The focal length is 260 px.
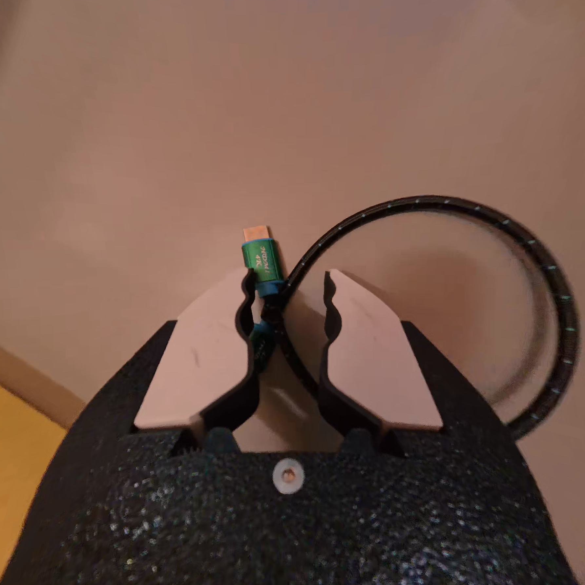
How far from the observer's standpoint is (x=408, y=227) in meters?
0.150

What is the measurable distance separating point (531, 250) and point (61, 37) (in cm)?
30.9

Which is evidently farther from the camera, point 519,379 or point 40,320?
point 40,320

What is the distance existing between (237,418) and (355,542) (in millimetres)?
39

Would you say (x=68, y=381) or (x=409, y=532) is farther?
(x=68, y=381)

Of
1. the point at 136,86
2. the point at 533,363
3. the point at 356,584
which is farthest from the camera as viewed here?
the point at 136,86

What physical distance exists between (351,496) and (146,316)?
16.1 cm

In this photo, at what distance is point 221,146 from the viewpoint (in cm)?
16.0

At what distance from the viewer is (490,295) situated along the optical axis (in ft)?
0.477

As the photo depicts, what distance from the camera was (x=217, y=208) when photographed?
162 millimetres

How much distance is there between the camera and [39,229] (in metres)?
0.174

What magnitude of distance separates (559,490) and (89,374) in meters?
0.285

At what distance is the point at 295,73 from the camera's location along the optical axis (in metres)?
0.155

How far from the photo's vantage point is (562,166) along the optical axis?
14.0cm

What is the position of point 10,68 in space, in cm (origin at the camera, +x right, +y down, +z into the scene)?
(-18.5, -14.7, 17.3)

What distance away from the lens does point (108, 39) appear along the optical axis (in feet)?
0.544

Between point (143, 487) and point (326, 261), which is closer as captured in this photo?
point (143, 487)

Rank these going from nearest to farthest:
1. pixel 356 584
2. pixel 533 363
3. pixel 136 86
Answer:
pixel 356 584, pixel 533 363, pixel 136 86

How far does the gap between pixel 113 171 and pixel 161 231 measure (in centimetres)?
5.0

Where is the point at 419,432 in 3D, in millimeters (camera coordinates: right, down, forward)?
(29, 32, 60)

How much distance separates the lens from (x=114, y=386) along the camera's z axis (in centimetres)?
6.9

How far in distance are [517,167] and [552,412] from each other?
132 mm

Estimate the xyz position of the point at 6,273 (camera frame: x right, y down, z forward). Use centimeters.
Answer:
(-19.4, -1.3, 17.8)
